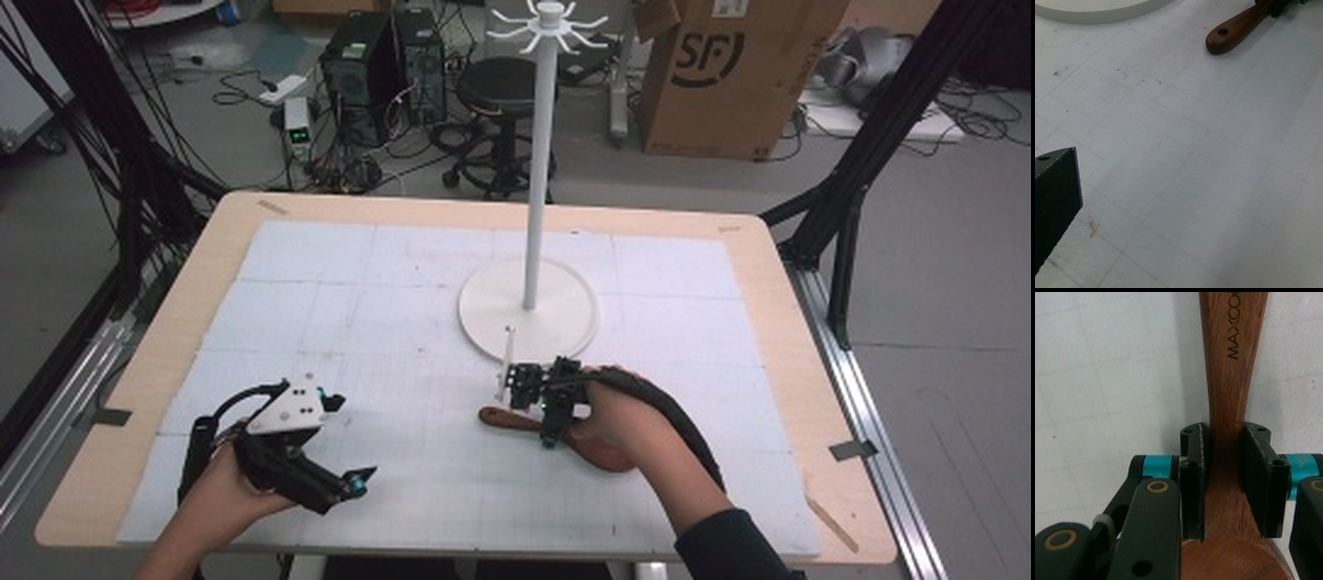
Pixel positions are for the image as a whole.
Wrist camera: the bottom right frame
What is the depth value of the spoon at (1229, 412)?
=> 0.078 m.
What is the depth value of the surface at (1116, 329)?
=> 0.096 m.
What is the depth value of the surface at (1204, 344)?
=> 0.075 m.
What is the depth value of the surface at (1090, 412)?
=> 0.107 m.
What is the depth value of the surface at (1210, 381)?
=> 0.077 m.
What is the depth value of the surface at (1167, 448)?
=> 0.109 m.
